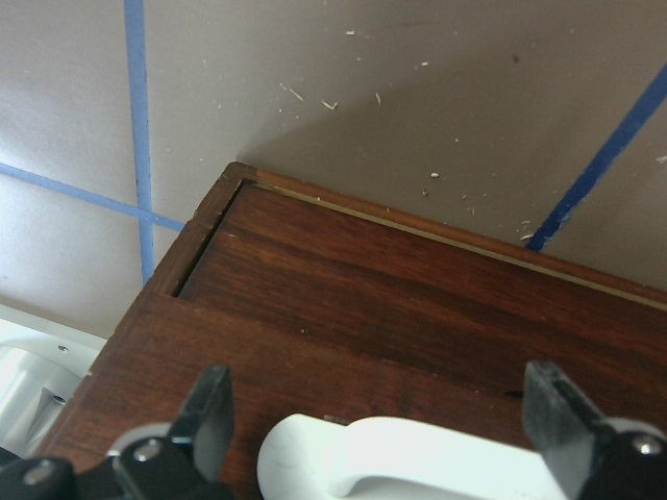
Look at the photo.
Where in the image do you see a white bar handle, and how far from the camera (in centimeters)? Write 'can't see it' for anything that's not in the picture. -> <417, 458>, 18 centimetres
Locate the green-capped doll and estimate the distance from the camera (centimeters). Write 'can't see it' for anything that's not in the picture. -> can't see it
